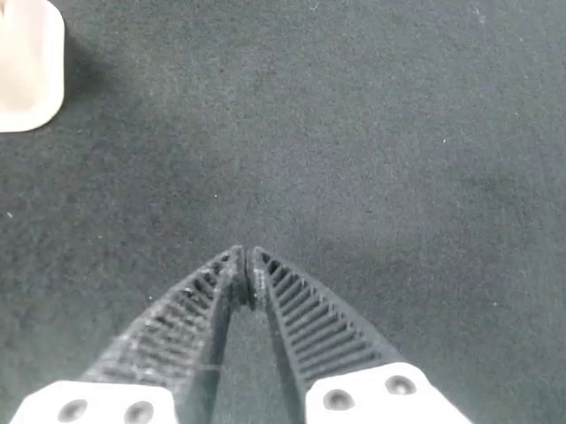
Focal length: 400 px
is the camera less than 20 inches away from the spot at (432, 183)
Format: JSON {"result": true}
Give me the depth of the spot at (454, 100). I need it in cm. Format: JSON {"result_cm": 21.9}
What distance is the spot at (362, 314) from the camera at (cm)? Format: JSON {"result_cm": 18.0}
